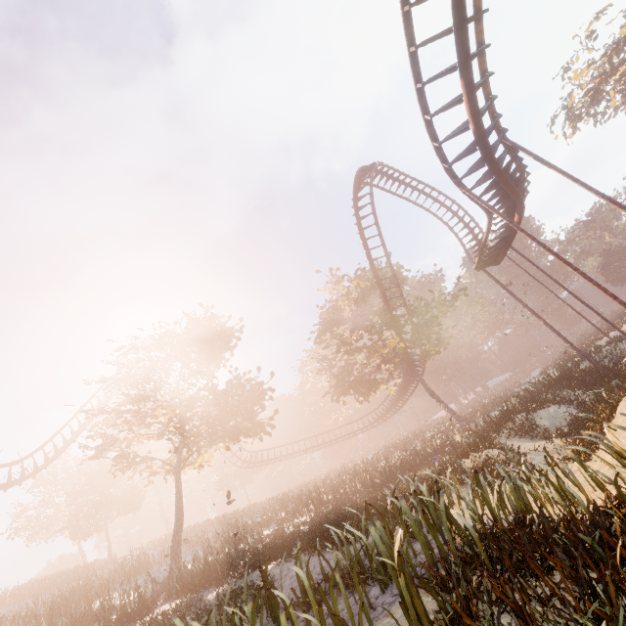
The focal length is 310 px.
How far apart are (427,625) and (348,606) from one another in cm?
149

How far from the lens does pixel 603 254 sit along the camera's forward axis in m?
52.0

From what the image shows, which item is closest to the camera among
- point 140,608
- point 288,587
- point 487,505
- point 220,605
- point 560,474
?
point 487,505

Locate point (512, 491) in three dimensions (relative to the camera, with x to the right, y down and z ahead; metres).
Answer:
(3.50, 3.14, 5.50)

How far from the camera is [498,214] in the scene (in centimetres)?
1188

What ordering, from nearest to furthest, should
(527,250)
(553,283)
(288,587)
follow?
(288,587) → (553,283) → (527,250)

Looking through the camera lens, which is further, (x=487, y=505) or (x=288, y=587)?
(x=288, y=587)

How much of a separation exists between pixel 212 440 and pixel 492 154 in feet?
65.3

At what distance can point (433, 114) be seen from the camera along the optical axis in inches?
403

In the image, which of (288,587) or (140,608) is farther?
(140,608)

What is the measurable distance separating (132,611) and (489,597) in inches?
644

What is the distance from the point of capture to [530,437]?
582 inches

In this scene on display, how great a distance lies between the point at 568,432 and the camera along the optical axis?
13211 millimetres

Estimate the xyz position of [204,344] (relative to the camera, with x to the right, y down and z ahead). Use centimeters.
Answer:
(-747, 220, 2162)

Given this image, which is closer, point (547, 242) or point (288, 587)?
point (288, 587)

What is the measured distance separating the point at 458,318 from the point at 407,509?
2987 inches

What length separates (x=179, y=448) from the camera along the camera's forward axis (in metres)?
19.7

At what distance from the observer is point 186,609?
32.8 ft

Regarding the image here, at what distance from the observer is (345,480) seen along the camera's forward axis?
24.3m

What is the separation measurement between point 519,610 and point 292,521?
800 inches

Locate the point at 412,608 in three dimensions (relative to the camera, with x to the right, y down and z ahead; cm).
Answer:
(100, 297, 314)

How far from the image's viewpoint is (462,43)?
8.79 meters

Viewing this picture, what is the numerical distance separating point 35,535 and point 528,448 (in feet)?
211
